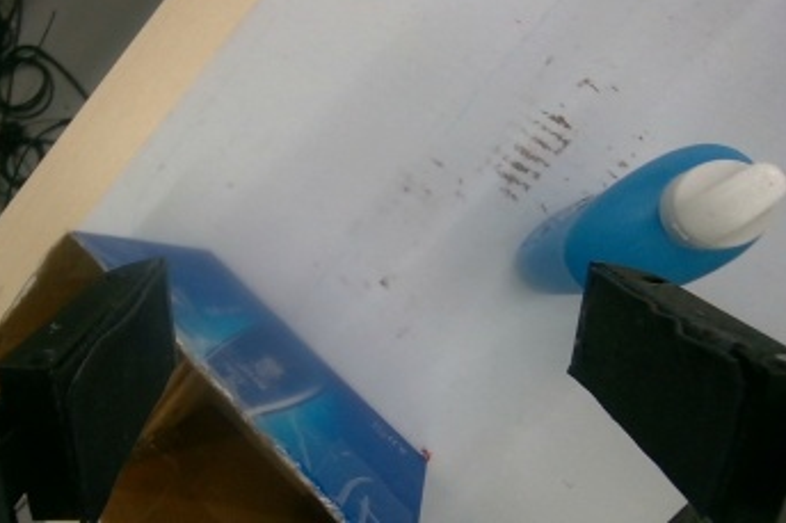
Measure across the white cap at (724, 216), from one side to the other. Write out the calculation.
Physical span: about 3.2 cm
Edge pixels: (724, 161), (724, 247)
Span in pixels = 247 - 161 = 86 px
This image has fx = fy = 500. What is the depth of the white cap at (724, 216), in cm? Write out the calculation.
Depth = focal length * physical span / span in pixels = 500 * 3.2 / 86 = 18.6 cm
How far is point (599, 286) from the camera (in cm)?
9.0
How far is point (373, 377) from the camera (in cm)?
39.0
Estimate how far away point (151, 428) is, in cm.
31.5
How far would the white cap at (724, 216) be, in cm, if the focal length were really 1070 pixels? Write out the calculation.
Depth = focal length * physical span / span in pixels = 1070 * 3.2 / 86 = 39.8 cm
